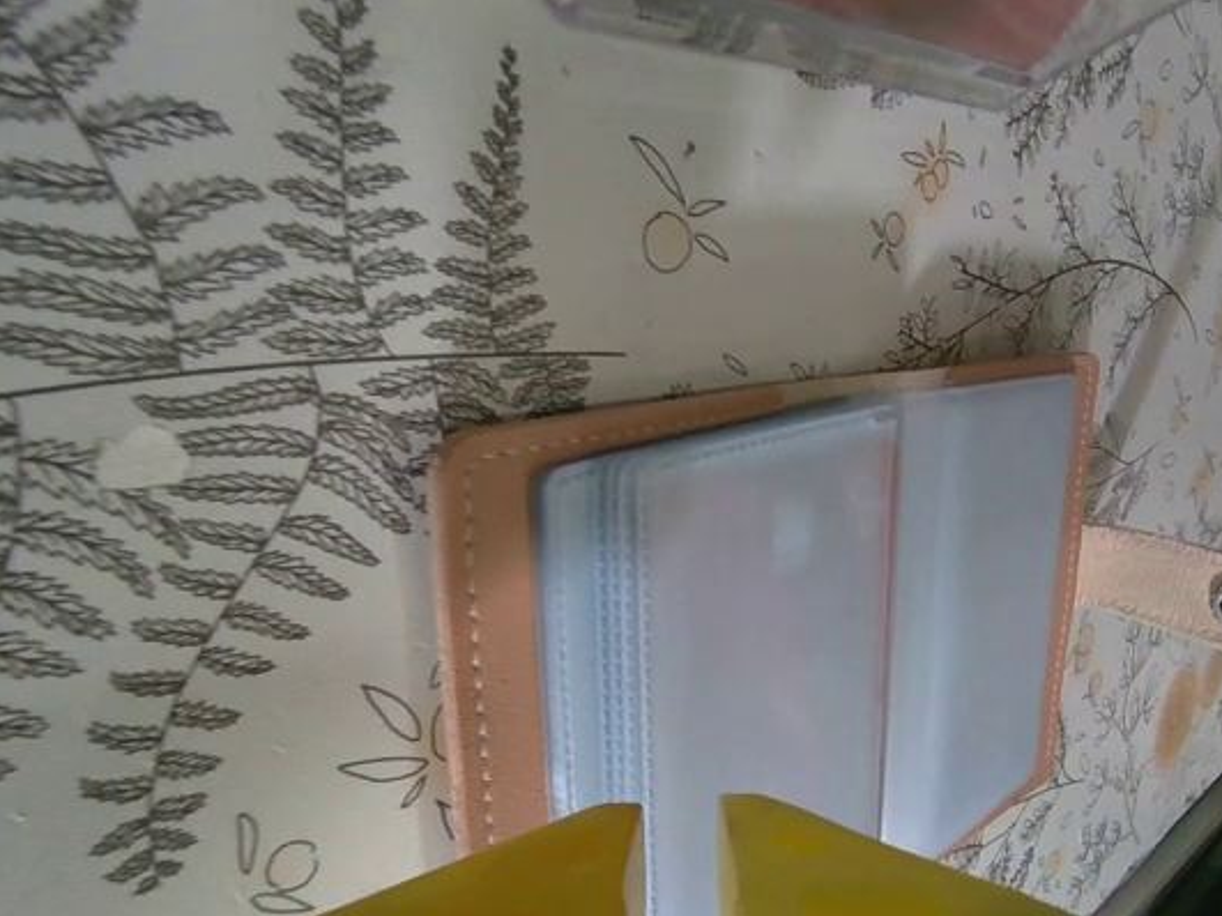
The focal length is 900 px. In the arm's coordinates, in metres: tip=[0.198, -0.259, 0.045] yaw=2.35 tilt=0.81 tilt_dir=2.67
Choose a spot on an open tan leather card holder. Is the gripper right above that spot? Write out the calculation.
Open tan leather card holder: at (486, 652)
Spot straight below the gripper: (553, 770)
Error right in the picture ≈ -0.007 m
Error up in the picture ≈ 0.017 m
Picture right, in the arm's axes = (cos(yaw), sin(yaw)) = (cos(2.35), sin(2.35)) = (-0.703, 0.711)
Picture up, in the arm's axes = (-sin(yaw), cos(yaw)) = (-0.711, -0.703)
Move = error right · picture right + error up · picture up = -0.007 · (-0.703, 0.711) + 0.017 · (-0.711, -0.703) = (-0.007, -0.017) m
Goal = tip + move = (0.198, -0.259) + (-0.007, -0.017) = (0.191, -0.276) m
Length of the move = √((-0.007)² + (-0.017)²) = 0.018 m
Lined up (within 0.02 m)? 0.018 < 0.02, so yes
